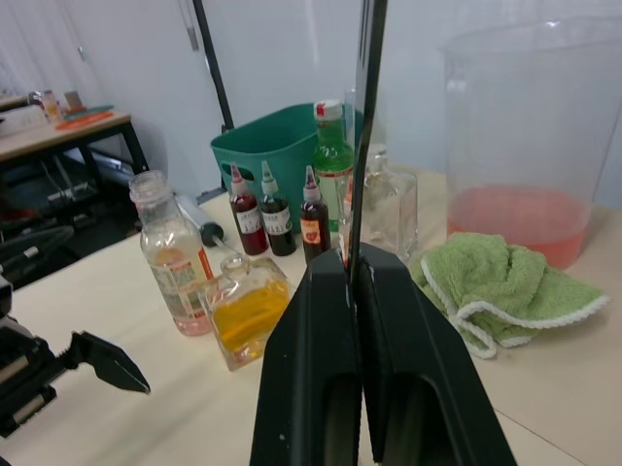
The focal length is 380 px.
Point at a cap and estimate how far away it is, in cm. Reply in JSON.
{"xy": [327, 111], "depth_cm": 51.4}
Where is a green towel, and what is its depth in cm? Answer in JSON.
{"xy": [498, 291], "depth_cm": 36.3}
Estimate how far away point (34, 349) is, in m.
0.261
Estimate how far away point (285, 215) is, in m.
0.533
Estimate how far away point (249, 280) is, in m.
0.386
